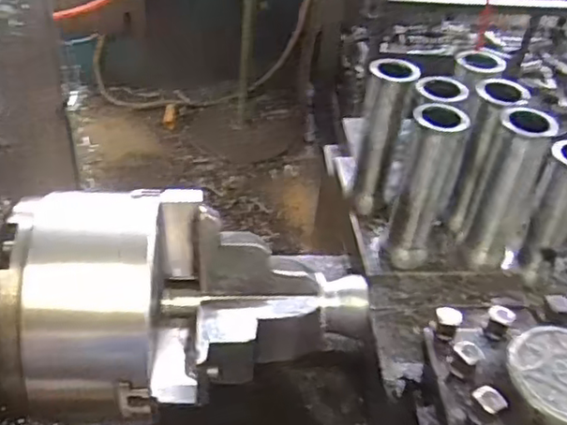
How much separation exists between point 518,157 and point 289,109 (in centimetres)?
181.3

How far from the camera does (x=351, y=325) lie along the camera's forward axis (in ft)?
1.920

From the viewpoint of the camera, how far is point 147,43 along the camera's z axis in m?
2.467

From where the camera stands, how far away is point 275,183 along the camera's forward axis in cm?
218.4

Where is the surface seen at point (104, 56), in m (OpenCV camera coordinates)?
(-0.700, -0.611, 2.475)

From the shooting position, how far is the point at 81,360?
49.5 cm

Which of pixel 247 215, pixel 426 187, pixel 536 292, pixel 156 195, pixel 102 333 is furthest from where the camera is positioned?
pixel 247 215

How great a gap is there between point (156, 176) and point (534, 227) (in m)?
1.629

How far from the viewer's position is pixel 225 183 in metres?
2.150

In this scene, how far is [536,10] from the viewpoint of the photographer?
211.9 cm

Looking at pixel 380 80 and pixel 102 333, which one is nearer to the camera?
pixel 102 333

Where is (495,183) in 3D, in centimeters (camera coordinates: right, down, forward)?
(22.7, -3.2, 70.2)

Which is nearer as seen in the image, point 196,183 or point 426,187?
point 426,187

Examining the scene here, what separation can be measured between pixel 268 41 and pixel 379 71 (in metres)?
1.684

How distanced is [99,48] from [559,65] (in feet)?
5.722

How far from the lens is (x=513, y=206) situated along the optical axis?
2.344 ft

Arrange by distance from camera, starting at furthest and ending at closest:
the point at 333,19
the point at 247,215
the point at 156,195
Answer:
the point at 333,19
the point at 247,215
the point at 156,195

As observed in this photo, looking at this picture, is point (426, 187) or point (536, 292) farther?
point (536, 292)

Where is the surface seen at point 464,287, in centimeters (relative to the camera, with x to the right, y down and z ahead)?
(20.4, 8.5, 73.8)

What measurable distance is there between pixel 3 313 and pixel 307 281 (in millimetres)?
254

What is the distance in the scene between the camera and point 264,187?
7.045 ft

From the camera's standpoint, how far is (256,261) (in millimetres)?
558

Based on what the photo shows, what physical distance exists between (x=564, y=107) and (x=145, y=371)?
2.269 m
